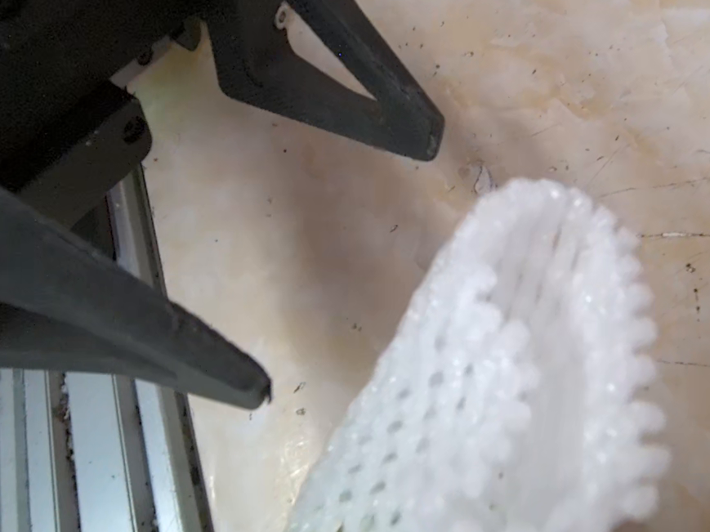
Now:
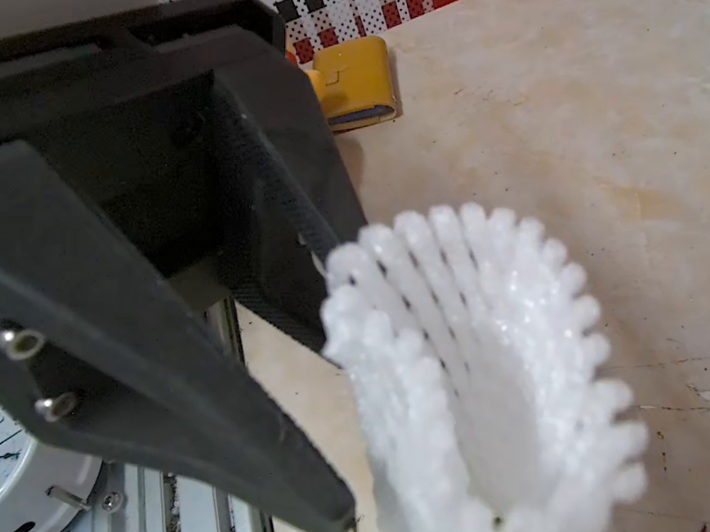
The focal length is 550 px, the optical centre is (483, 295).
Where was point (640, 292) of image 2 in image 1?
[660, 95]
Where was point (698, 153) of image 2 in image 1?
out of view
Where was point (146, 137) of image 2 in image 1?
moved
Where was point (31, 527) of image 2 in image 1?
out of view
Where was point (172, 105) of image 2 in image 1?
moved
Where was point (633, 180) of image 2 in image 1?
out of view
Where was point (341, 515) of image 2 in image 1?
on the gripper
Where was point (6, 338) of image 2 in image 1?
moved
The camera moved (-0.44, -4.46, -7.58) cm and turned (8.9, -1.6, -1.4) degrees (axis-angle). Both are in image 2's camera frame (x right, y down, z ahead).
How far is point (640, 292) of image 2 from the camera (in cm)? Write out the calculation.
In image 1: (660, 95)
Lens distortion: small, but non-square pixels can throw off triangulation
Depth ≈ 35.4 cm
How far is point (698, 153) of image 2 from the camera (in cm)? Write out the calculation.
In image 1: out of view, so can't triangulate
Depth ≈ 41.6 cm
